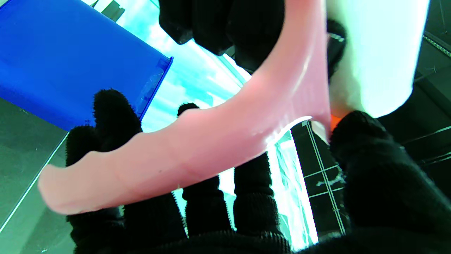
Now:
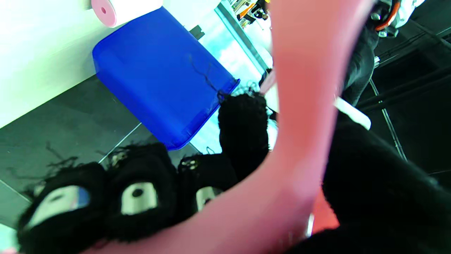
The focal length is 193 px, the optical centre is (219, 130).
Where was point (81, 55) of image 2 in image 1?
out of view
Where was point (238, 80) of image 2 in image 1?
[171, 58]
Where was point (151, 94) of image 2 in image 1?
[65, 96]
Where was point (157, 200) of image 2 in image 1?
moved
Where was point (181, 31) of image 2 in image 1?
[84, 9]
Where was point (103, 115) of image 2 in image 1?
[14, 135]
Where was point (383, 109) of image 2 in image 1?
hidden
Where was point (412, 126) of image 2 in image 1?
hidden
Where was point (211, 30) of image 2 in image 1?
[132, 5]
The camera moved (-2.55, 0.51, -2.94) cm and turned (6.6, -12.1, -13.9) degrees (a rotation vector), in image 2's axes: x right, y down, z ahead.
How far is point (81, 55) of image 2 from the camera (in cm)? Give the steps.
Same point in image 1: out of view, so can't triangulate
Estimated depth ≈ 34.0 cm
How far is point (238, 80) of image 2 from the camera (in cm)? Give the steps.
Same point in image 1: (171, 58)
Lens distortion: small
With the camera's turn undone = (171, 58) rotated by (-6.6, 12.1, 13.9) degrees = (228, 79)
Shift in x = 228 - 238 = -10 px
Pixels from centre = 228 - 219 = 9 px
Depth = (focal length · move right - pixels from centre · move ahead) / shift = (193 · (-2.55) - 9 · (-2.94)) / (-10) = (-492.15 - (-26.46)) / (-10) = -465.69 / (-10) = 46.6 cm
